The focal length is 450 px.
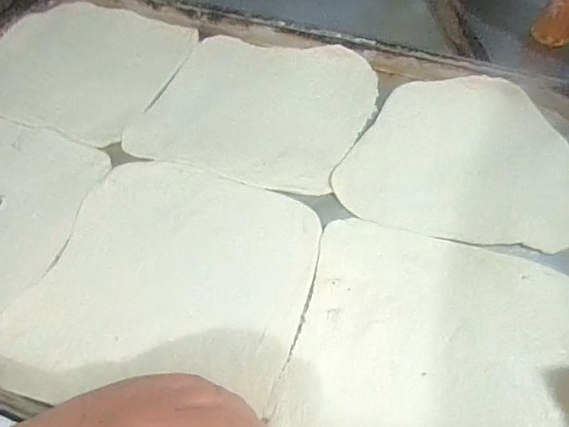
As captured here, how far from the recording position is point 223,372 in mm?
287

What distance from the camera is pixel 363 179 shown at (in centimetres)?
37.8

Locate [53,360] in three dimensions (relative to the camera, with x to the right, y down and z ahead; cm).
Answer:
(-15.2, 9.6, 29.6)

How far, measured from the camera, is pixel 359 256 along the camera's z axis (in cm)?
33.8

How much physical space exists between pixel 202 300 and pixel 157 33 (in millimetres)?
315

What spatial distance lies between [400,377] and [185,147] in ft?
0.838

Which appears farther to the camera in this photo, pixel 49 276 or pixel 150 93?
pixel 150 93

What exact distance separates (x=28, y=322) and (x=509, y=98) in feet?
1.438

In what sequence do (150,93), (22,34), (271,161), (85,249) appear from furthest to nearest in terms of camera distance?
(22,34) → (150,93) → (271,161) → (85,249)

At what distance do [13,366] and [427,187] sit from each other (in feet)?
1.084

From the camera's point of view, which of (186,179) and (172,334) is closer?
(172,334)

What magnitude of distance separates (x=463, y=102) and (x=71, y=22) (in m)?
0.422

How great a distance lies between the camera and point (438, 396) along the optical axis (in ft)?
0.932

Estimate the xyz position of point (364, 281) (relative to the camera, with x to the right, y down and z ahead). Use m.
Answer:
(0.058, 0.050, 0.328)

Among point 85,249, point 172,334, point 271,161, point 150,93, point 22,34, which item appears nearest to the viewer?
point 172,334

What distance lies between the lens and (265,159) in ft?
1.278

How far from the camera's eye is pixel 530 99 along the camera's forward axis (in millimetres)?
416

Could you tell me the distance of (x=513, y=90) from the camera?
421mm

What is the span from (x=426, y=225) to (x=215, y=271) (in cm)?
16.8

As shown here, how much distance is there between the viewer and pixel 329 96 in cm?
43.1

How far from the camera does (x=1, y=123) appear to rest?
0.405 m

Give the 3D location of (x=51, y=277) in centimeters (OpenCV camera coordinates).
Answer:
(-17.2, 4.7, 33.2)

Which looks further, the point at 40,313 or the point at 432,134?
the point at 432,134
